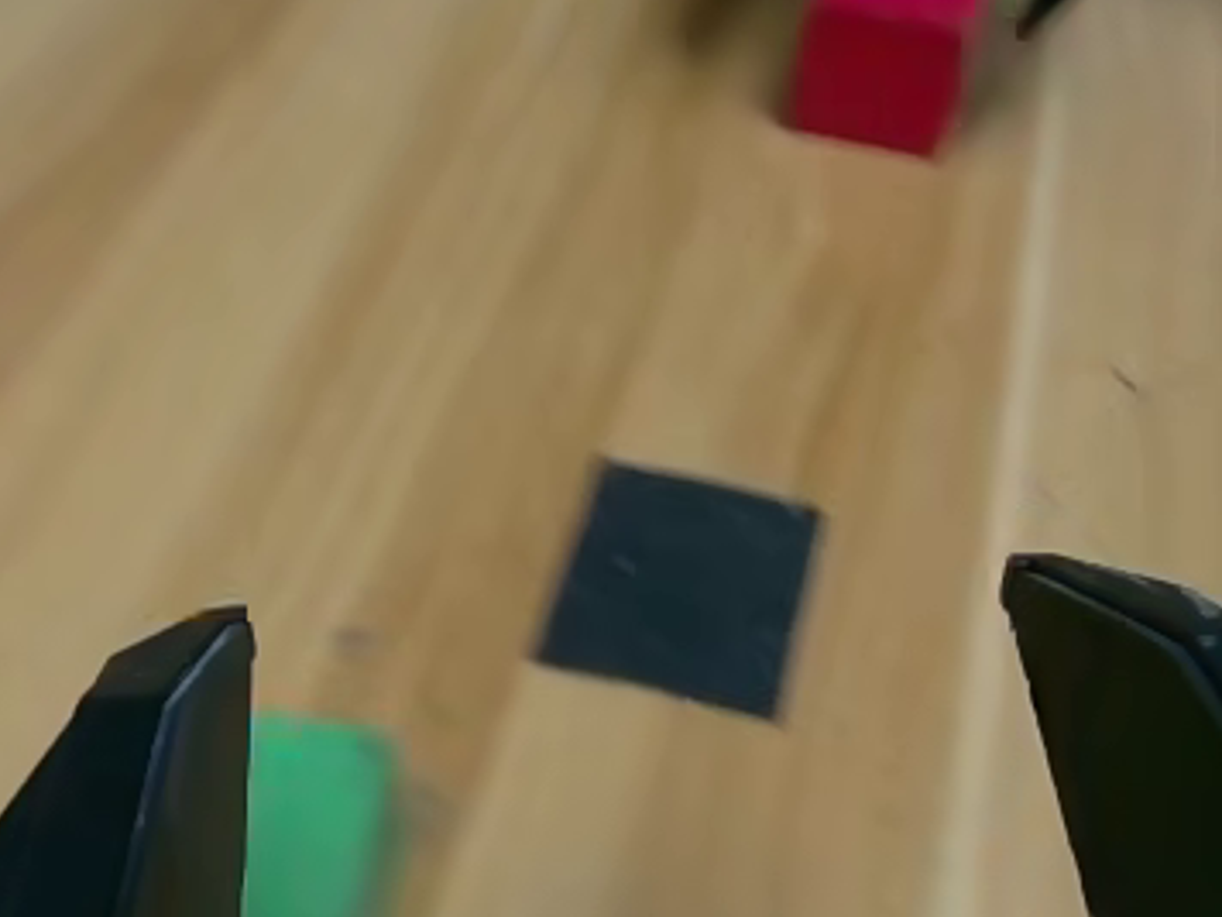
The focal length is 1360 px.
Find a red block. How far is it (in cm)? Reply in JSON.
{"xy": [897, 1], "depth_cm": 33.8}
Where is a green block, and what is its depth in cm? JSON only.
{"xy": [317, 805], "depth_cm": 20.6}
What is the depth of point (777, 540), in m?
0.282
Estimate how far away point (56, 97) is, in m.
0.385
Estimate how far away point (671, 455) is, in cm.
29.8
